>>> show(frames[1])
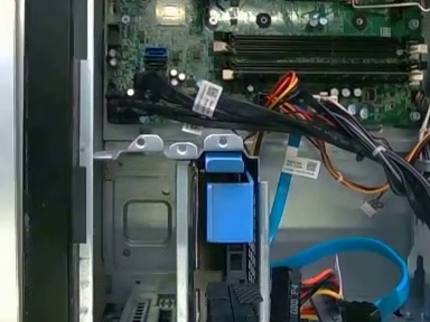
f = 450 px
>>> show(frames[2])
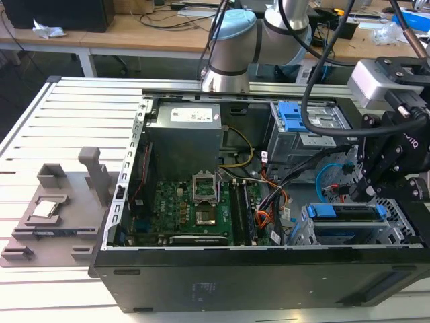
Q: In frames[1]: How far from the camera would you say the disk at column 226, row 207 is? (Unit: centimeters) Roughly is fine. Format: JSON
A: {"result_cm": 20}
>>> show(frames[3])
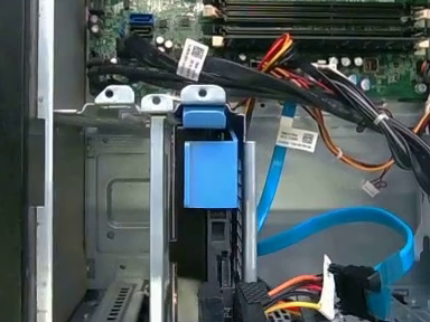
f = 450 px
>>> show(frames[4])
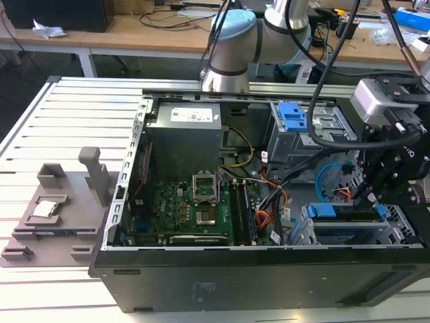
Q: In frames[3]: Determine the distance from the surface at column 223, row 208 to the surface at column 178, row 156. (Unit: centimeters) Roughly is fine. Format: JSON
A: {"result_cm": 3}
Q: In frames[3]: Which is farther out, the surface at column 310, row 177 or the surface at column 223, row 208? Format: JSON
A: {"result": "surface at column 310, row 177"}
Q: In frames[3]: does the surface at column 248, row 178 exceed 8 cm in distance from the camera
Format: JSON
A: {"result": true}
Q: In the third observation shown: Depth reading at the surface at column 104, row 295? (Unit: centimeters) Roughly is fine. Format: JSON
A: {"result_cm": 29}
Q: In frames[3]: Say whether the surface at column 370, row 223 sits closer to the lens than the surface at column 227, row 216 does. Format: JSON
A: {"result": false}
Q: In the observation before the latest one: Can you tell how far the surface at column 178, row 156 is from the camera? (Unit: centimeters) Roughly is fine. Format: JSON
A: {"result_cm": 18}
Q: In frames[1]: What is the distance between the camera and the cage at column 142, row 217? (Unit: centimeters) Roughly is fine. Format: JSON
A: {"result_cm": 35}
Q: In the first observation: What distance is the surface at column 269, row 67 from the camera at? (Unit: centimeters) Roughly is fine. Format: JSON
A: {"result_cm": 33}
